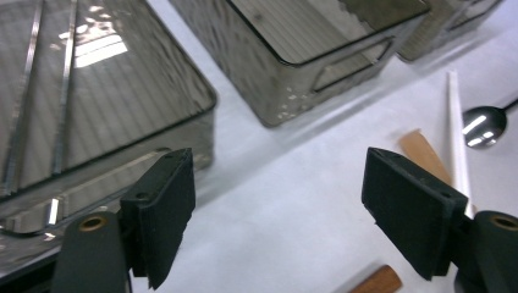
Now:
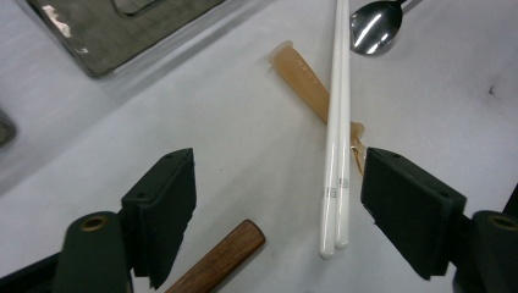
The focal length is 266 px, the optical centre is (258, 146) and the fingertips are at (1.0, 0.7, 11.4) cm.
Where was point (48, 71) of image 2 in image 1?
[233, 115]
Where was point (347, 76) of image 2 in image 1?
[465, 161]
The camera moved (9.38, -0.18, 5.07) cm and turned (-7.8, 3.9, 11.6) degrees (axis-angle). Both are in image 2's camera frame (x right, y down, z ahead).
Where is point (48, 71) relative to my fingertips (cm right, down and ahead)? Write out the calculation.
Match in image 1: (233, 115)
Lens distortion: small
With the camera's turn undone = (233, 115) rotated by (7.8, -3.9, -11.6) degrees = (204, 85)
Parallax in x = 204 − 48 = 156 px
Pixels from centre = 204 − 258 = -54 px
Depth = (focal length × move right − pixels from centre × move ahead) / parallax = (266 × 9.38 − (-54) × 5.07) / 156 = (2495.08 − (-273.78)) / 156 = 2768.86 / 156 = 17.7 cm
Right of the camera ≈ -14.2 cm
Down from the camera ≈ -5.1 cm
From the fingertips = (right, down, depth) − fingertips = (-14.2, -5.1, 17.7) − (1.0, 0.7, 11.4) = (-15.2, -5.8, 6.3) cm
If I closed now, would that point be between the fingertips? no
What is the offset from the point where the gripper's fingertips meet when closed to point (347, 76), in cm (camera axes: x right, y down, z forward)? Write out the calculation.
Match in image 1: (465, 161)
Lens distortion: small
With the camera's turn undone = (465, 161) rotated by (7.8, -3.9, -11.6) degrees = (435, 86)
Parallax in x = 435 − 347 = 88 px
Pixels from centre = 435 − 258 = 177 px
Depth = (focal length × move right − pixels from centre × move ahead) / parallax = (266 × 9.38 − 177 × 5.07) / 88 = (2495.08 − 897.39) / 88 = 1597.69 / 88 = 18.2 cm
Right of the camera = (x − centre x) × depth / focal length = (347 − 258) × 18.2 / 266 = 6.1 cm
Down from the camera = (y − centre y) × depth / focal length = (76 − 146) × 18.2 / 266 = -4.8 cm
From the fingertips = (right, down, depth) − fingertips = (6.1, -4.8, 18.2) − (1.0, 0.7, 11.4) = (5.1, -5.5, 6.8) cm
If I closed now, would that point be between the fingertips? no
